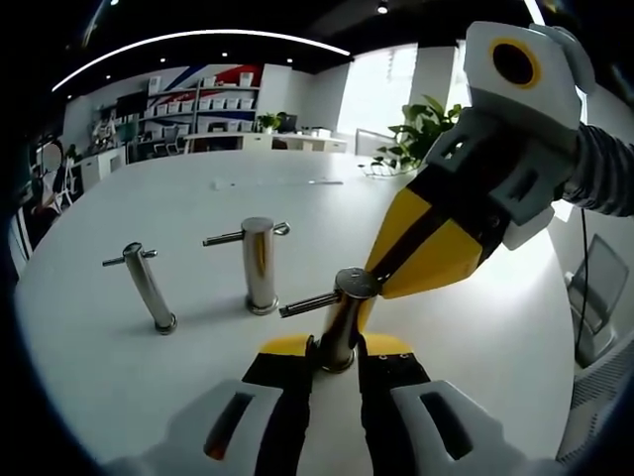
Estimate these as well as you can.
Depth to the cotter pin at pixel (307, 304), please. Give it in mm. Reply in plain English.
The z-distance from the camera to the cotter pin at pixel (307, 304) is 81mm.
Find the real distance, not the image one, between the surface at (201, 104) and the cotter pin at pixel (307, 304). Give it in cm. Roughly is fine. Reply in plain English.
Between the surface at (201, 104) and the cotter pin at pixel (307, 304), the distance is 514cm.
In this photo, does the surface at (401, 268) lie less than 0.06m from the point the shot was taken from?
no
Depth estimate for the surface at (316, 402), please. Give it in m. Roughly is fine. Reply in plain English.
Looking through the camera, the surface at (316, 402) is about 0.09m away.
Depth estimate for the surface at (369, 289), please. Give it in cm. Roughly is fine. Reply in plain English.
From the lens, the surface at (369, 289) is about 9cm away.
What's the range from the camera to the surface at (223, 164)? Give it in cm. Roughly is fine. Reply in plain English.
From the lens, the surface at (223, 164) is about 54cm away.
